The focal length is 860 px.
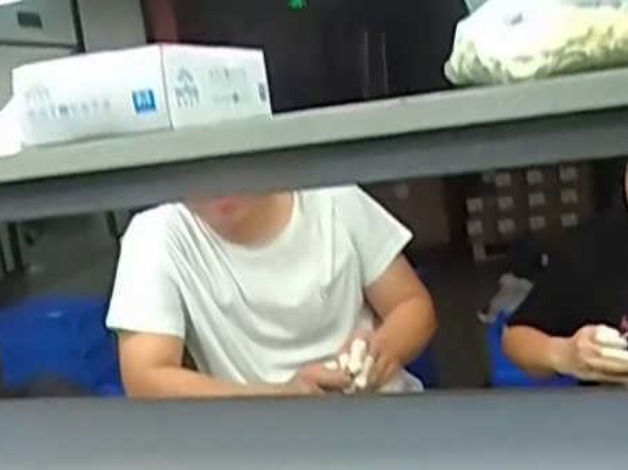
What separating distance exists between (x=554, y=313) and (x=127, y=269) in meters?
0.77

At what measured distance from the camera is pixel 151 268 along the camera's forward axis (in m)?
1.36

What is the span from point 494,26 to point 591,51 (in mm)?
75

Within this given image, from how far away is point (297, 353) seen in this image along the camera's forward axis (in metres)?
1.40

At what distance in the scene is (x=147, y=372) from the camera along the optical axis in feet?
4.29

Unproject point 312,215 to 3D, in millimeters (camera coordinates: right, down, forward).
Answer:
(-2, -32, 1388)

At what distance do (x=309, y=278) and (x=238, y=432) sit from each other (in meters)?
0.66

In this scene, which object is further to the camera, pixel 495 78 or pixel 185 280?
pixel 185 280

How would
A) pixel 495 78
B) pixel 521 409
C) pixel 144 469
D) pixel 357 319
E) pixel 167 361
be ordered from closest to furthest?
pixel 495 78 → pixel 521 409 → pixel 144 469 → pixel 167 361 → pixel 357 319

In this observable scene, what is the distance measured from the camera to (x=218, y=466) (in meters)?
0.76

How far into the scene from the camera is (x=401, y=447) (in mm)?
724

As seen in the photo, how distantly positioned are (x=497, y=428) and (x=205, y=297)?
2.505 feet

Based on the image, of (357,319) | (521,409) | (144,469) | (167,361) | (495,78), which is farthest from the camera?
(357,319)

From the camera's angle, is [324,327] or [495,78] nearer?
[495,78]

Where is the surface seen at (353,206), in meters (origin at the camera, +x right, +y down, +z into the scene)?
(0.066, -0.046, 1.419)

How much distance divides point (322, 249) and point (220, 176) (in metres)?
0.78

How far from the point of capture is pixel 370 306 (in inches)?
59.55

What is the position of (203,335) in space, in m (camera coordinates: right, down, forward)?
(-0.178, 0.162, 1.380)

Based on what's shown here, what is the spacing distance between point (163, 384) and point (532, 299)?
0.69 m

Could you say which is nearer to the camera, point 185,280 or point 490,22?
point 490,22

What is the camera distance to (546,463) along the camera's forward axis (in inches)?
26.16

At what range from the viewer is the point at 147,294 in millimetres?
1364

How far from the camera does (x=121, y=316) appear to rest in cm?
137.6
